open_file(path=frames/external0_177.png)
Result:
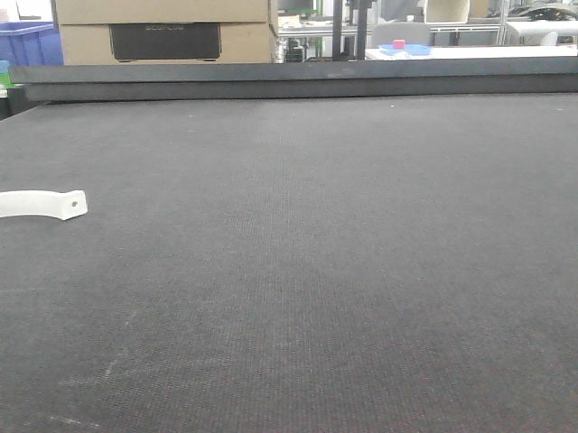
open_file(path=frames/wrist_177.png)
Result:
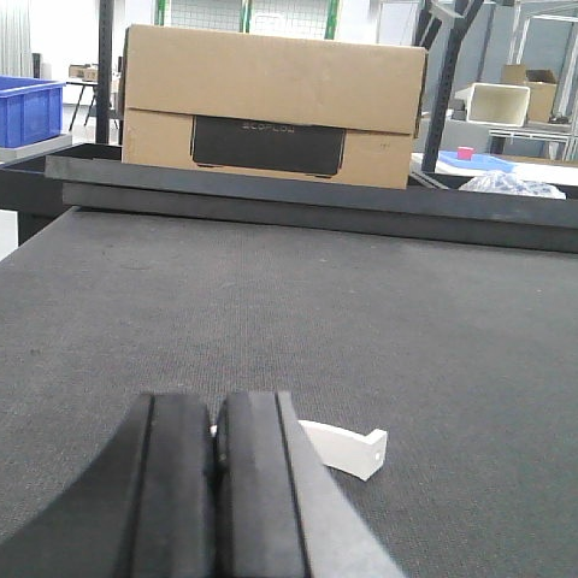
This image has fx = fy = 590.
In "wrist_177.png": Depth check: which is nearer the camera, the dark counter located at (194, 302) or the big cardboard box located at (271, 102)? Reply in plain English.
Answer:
The dark counter is nearer the lens.
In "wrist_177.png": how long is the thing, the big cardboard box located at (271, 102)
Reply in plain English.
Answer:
0.469 m.
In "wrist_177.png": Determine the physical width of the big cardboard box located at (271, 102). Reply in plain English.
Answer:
0.212 m, roughly.
